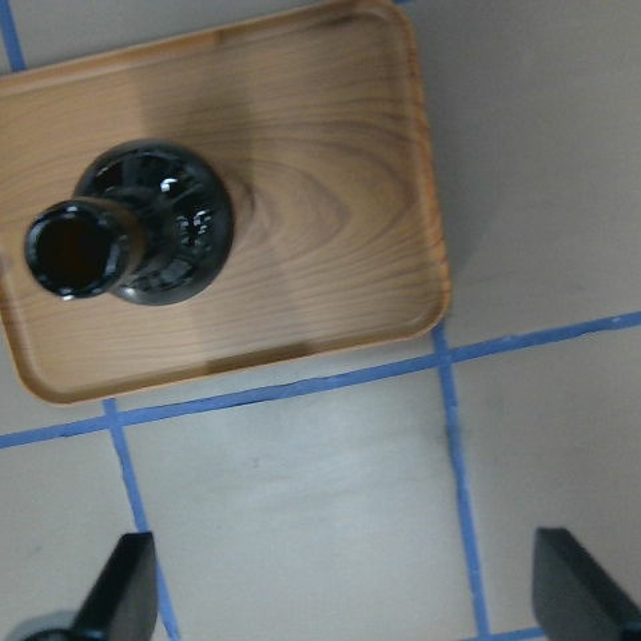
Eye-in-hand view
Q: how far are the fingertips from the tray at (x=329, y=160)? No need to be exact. approx. 306 mm
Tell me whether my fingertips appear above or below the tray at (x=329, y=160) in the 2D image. below
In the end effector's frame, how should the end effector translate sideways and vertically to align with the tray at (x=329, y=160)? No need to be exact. 12 mm right, 139 mm up
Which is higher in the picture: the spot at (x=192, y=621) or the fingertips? the fingertips
